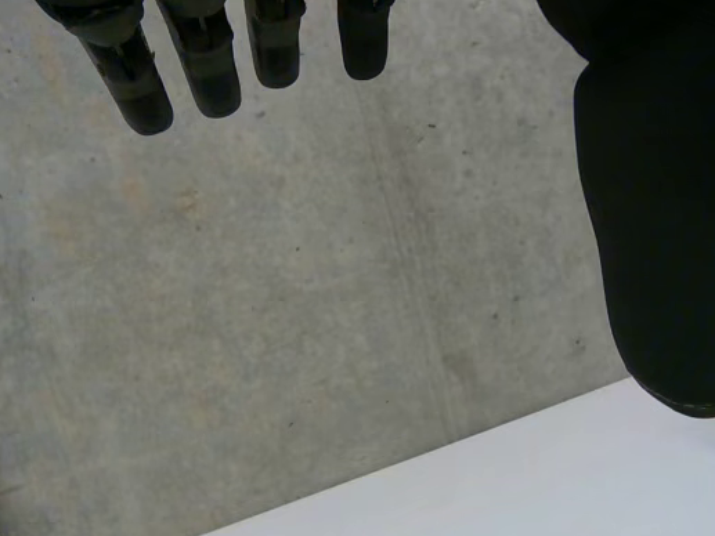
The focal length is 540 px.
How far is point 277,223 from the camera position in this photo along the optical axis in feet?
2.254

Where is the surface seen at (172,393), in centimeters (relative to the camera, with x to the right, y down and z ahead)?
(-22.9, 15.5, 67.8)

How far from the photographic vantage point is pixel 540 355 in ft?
2.486

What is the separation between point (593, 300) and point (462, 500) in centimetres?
35.2

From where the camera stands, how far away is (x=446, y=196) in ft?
2.365

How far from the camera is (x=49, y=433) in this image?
658 mm

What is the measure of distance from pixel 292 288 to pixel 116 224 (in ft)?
0.720

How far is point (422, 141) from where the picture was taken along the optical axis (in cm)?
71.1

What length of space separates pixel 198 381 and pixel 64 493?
20.6cm

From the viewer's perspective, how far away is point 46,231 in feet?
2.116

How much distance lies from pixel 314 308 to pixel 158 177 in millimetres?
246

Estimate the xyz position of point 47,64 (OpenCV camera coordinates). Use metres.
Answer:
(-0.349, -0.230, 0.633)

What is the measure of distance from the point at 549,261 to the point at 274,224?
0.382 metres

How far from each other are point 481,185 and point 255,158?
29.8 cm

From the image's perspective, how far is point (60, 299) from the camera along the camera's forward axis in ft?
2.138

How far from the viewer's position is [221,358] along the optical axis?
0.686 meters

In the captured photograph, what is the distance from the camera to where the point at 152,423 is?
677 millimetres

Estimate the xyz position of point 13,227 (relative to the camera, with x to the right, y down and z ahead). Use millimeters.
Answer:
(-393, -46, 639)
